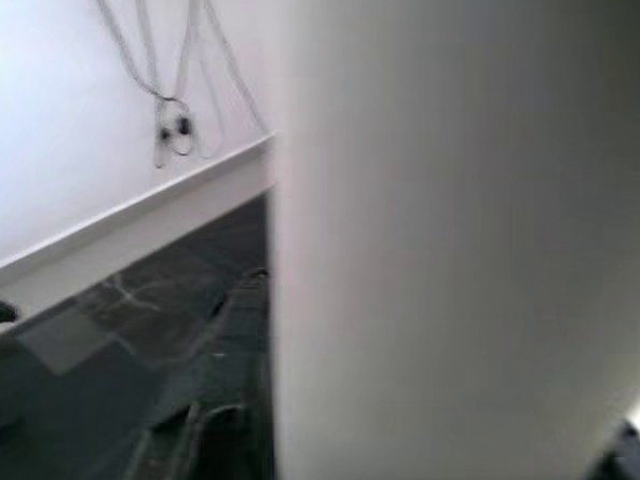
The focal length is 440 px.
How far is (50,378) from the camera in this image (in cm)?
30.7

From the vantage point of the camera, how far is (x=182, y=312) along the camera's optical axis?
0.362 meters

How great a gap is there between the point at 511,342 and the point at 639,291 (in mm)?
14

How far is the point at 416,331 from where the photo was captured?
0.170 ft

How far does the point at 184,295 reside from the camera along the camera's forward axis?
1.239 feet

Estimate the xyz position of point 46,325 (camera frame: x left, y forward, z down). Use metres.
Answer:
(0.212, 0.345, 0.066)

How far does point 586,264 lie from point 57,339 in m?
0.374

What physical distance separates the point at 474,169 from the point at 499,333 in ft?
0.063

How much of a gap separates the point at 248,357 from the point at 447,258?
3.7cm

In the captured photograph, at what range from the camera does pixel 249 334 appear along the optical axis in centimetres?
7.4

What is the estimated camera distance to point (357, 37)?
1.64 inches

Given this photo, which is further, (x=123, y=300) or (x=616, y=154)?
(x=123, y=300)

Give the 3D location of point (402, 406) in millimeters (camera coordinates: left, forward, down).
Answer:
(-11, 58, 22)

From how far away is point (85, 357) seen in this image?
32.2 cm

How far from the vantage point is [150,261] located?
410mm

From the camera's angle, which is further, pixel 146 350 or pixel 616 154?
pixel 146 350

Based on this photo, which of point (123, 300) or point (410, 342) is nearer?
point (410, 342)

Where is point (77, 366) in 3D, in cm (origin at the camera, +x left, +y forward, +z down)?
(17.3, 31.6, 9.0)

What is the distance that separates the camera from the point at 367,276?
0.166ft
